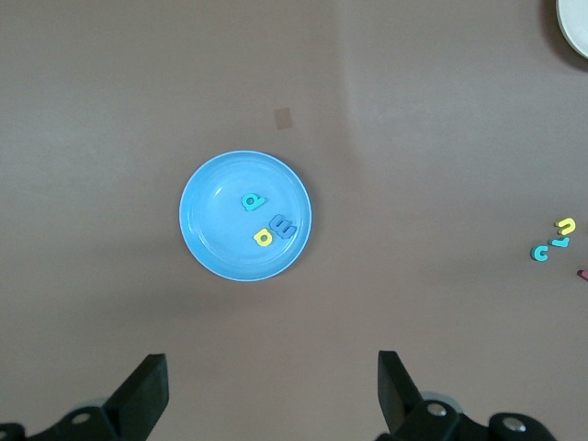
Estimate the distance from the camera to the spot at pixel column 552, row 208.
about 558 mm
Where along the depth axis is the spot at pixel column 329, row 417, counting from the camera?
about 612 mm
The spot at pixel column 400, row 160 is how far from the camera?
about 548 mm
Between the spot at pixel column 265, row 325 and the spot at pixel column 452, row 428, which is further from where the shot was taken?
the spot at pixel column 265, row 325
